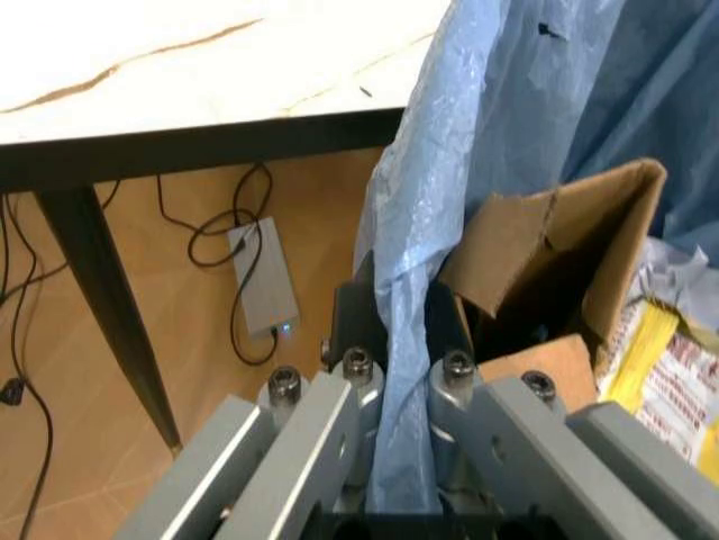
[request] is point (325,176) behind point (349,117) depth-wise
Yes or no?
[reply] yes
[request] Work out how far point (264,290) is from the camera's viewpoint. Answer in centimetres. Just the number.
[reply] 97.2
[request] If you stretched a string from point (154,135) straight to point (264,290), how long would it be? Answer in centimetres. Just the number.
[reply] 76.5
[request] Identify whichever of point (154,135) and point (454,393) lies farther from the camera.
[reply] point (154,135)
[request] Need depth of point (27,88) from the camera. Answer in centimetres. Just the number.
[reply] 21.8
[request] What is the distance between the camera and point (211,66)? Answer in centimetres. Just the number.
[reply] 24.4
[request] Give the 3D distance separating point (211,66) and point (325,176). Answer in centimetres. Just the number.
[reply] 96.1
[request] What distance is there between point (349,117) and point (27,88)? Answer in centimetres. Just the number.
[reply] 19.6
